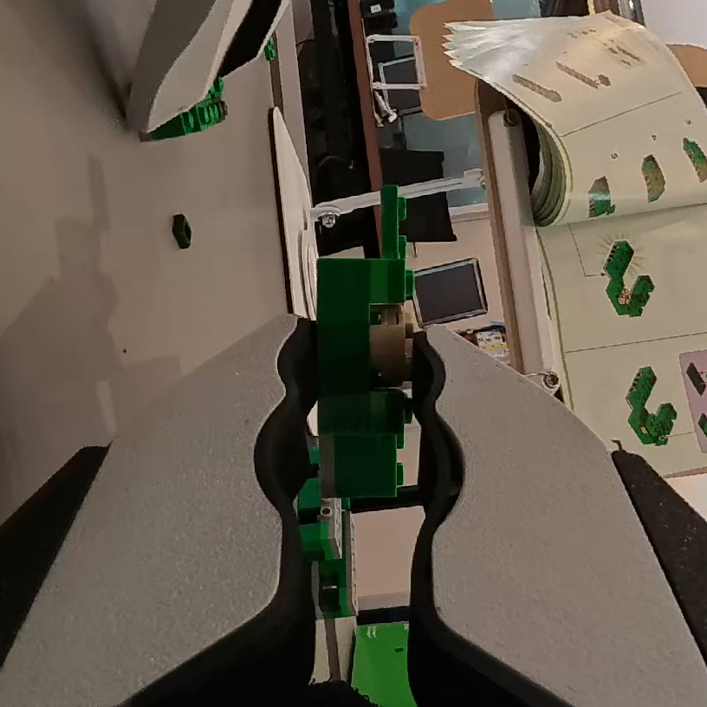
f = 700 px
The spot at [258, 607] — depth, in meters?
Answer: Roughly 0.071 m.
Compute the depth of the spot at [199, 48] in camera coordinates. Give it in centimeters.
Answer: It's 17.6 cm away.
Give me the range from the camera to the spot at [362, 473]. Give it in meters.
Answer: About 0.134 m.
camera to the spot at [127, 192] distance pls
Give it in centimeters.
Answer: 19.0 cm or so.
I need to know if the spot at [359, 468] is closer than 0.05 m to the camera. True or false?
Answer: false
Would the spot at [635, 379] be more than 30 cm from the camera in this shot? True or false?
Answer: true
